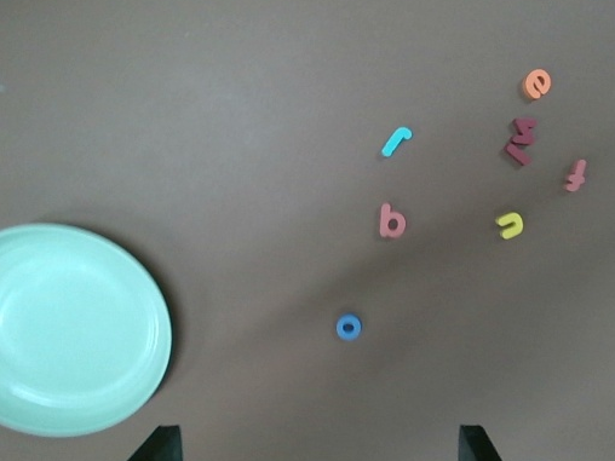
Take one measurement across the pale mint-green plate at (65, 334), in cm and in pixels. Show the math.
Actual size ≈ 19.6 cm
Edge pixels: (65, 226), (65, 436)
Size in the image = 436 - 226 = 210 px
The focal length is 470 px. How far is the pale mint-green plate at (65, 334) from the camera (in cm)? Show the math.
Distance from the camera = focal length * actual size / size in the image = 470 * 19.6 / 210 = 43.9 cm
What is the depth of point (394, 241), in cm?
46.6
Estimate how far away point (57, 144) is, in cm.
40.7
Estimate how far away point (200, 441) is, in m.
0.477
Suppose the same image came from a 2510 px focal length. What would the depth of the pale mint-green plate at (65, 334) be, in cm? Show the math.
Distance from the camera = focal length * actual size / size in the image = 2510 * 19.6 / 210 = 234.3 cm
